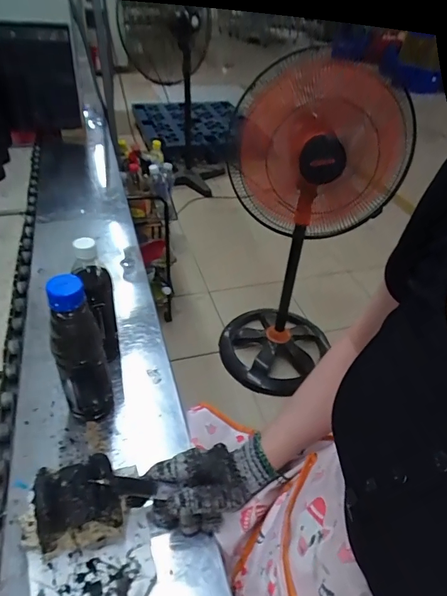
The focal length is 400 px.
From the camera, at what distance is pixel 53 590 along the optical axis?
0.412 m

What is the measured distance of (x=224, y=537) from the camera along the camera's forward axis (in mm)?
465

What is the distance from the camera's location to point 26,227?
1.016 m

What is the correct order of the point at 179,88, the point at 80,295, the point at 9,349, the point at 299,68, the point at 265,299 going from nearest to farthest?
1. the point at 80,295
2. the point at 9,349
3. the point at 299,68
4. the point at 265,299
5. the point at 179,88

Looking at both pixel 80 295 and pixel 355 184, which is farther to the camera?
pixel 355 184

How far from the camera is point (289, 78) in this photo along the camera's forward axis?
0.967 meters

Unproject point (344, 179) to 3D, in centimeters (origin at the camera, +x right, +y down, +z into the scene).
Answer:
(31.2, -30.6, 103.6)

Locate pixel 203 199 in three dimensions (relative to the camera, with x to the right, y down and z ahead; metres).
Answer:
(-0.126, -0.610, 2.473)

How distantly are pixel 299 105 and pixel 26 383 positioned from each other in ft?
3.048

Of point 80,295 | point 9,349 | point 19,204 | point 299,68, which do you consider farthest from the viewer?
point 19,204

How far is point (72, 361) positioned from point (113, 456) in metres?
0.142

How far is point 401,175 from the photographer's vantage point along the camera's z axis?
3.471 feet

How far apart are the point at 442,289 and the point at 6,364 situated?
2.154 ft

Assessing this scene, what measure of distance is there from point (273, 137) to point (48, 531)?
3.247 feet

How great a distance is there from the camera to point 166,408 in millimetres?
583

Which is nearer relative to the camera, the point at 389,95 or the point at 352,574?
the point at 352,574

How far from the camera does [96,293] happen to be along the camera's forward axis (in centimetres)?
56.5

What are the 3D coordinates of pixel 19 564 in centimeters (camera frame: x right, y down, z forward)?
(-21.7, 28.4, 42.8)

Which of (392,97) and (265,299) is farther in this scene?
(265,299)

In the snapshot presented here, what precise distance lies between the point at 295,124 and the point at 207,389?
3.326ft

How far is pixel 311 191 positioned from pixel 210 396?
87.1 centimetres

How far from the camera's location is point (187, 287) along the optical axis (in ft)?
5.938

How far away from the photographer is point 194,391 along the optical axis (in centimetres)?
158.3
